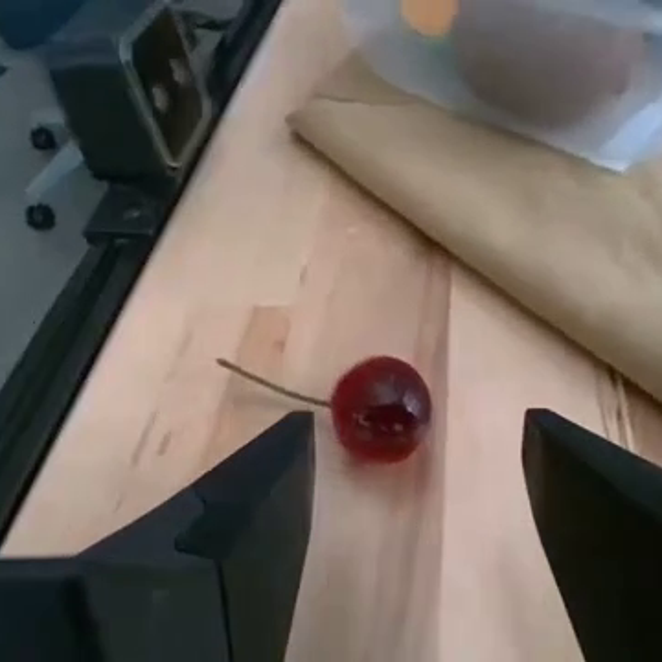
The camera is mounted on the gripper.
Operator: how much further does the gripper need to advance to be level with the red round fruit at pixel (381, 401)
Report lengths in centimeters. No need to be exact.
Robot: Approx. 2cm.
